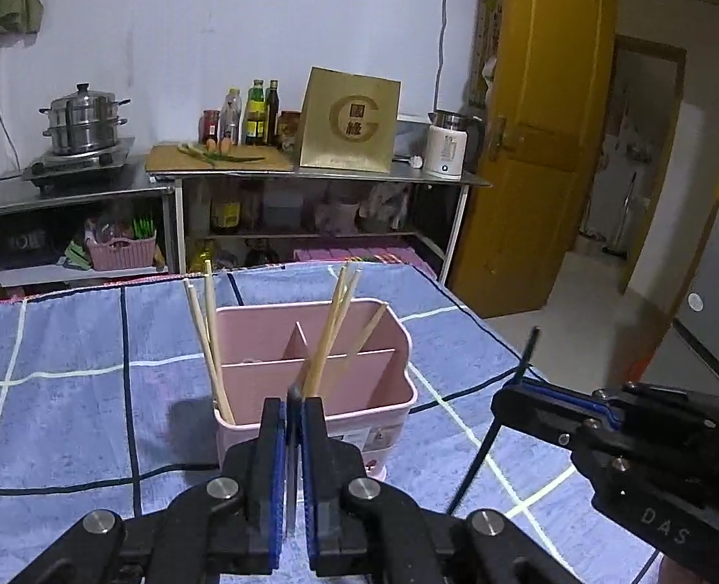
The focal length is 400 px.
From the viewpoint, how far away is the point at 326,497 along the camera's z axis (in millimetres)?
76

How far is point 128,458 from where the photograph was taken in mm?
294

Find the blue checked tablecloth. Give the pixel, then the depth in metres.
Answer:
[54,423], 0.297 metres

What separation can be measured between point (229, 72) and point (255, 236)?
0.663m

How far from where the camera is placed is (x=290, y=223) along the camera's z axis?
5.137 feet

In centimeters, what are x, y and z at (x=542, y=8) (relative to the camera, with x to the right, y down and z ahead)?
(80.5, -114.7, 120.1)

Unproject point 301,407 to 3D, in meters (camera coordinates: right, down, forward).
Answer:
(-0.017, 0.035, 0.117)

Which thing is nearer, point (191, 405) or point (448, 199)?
point (191, 405)

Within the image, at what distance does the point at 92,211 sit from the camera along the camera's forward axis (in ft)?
3.430

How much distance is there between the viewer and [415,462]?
0.360m

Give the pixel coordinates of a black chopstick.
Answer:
[292, 475]

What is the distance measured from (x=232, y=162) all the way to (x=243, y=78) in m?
0.492

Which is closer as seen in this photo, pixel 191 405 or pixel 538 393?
pixel 538 393

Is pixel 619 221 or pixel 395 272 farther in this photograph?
pixel 619 221

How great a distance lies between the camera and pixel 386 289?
63.5 centimetres

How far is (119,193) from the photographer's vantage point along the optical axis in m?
0.930

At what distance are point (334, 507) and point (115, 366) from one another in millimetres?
416

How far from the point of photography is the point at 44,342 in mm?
383

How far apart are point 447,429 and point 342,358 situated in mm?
178
